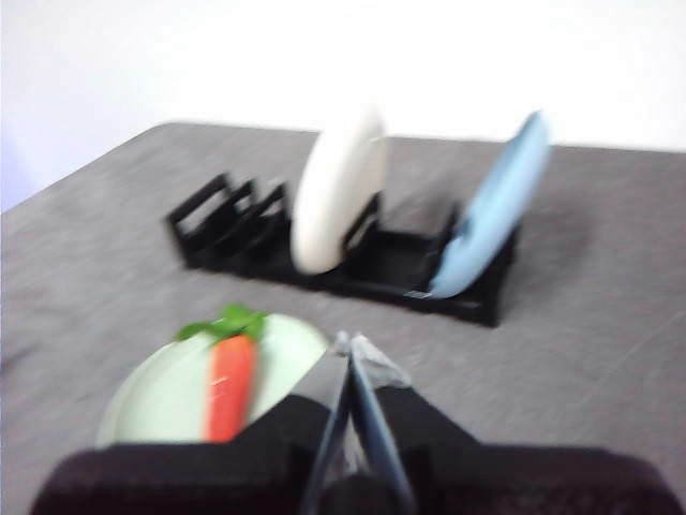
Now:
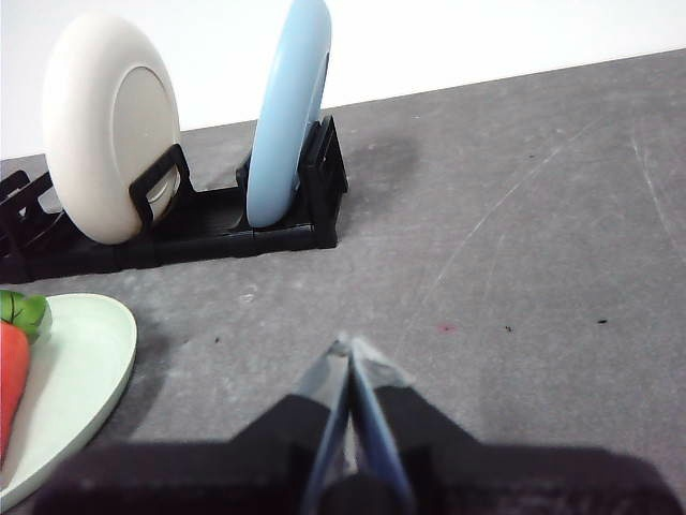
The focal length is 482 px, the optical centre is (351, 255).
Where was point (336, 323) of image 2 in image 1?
[488, 414]
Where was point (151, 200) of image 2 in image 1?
[352, 240]
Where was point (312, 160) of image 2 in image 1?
[498, 263]
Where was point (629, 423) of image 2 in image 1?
out of view
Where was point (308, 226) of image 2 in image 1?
[475, 304]
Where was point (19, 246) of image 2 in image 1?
[244, 251]
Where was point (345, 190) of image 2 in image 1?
[513, 263]
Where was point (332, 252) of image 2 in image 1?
[492, 334]
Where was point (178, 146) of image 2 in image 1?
[380, 192]
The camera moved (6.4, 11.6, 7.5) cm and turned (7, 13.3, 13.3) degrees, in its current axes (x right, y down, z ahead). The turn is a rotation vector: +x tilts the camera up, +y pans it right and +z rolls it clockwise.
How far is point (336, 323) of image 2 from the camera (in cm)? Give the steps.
In image 1: (488, 414)
Lens distortion: small
Without the rotation = (488, 414) rotated by (-7, -13.3, -13.3) degrees = (416, 449)
Disparity in y = 449 - 323 = 126 px
Pixels from centre = 449 - 255 = 194 px
Depth = (focal length * move down - pixels from centre * move ahead) / disparity = (482 * 11.6 - 194 * 7.5) / 126 = (5591.2 - 1455) / 126 = 4136.2 / 126 = 32.8 cm
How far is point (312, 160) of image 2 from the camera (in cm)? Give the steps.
In image 1: (498, 263)
Lens distortion: small
Without the rotation = (498, 263) rotated by (-7, -13.3, -13.3) degrees = (388, 300)
Disparity in y = 300 - 160 = 140 px
Pixels from centre = 300 - 255 = 45 px
Depth = (focal length * move down - pixels from centre * move ahead) / disparity = (482 * 11.6 - 45 * 7.5) / 140 = (5591.2 - 337.5) / 140 = 5253.7 / 140 = 37.5 cm
